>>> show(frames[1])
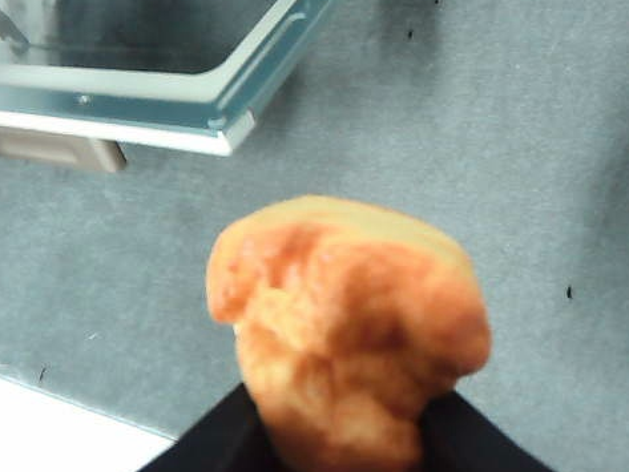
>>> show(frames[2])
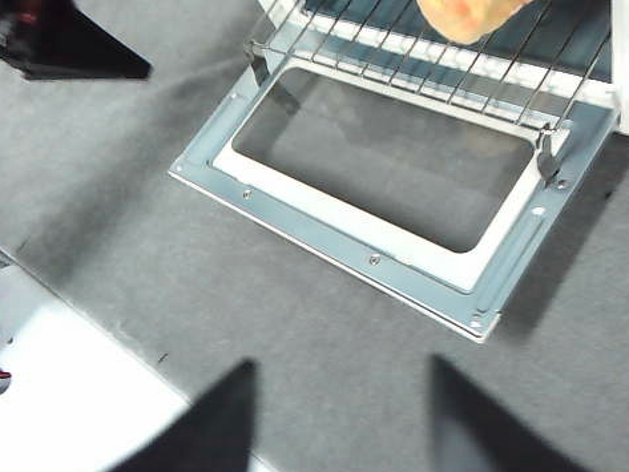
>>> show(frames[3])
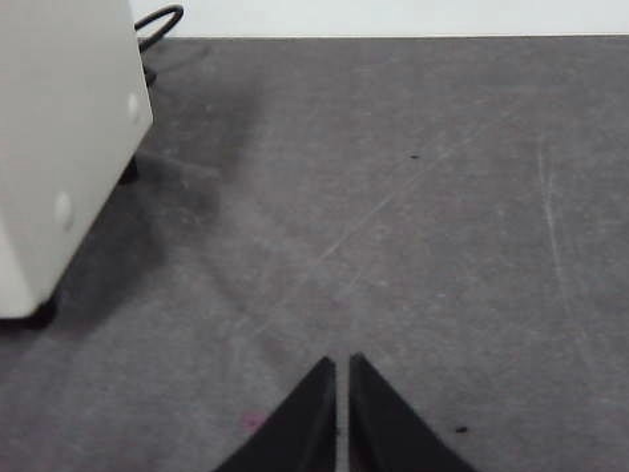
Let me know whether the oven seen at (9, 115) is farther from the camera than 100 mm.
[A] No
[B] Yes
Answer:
[B] Yes
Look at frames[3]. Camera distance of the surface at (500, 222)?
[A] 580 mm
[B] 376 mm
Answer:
[B] 376 mm
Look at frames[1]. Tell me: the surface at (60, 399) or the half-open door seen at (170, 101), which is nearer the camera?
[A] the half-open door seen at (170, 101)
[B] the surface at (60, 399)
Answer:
[A] the half-open door seen at (170, 101)
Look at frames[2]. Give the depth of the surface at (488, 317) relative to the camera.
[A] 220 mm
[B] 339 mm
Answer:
[B] 339 mm
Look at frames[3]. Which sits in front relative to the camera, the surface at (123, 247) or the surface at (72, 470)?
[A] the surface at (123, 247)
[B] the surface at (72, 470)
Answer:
[B] the surface at (72, 470)
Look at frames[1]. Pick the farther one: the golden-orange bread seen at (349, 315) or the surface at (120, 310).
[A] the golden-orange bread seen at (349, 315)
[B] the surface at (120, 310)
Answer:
[B] the surface at (120, 310)
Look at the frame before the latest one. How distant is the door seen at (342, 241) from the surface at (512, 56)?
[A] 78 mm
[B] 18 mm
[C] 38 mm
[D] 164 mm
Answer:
[D] 164 mm
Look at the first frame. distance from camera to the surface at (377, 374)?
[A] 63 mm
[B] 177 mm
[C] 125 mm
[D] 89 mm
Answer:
[D] 89 mm
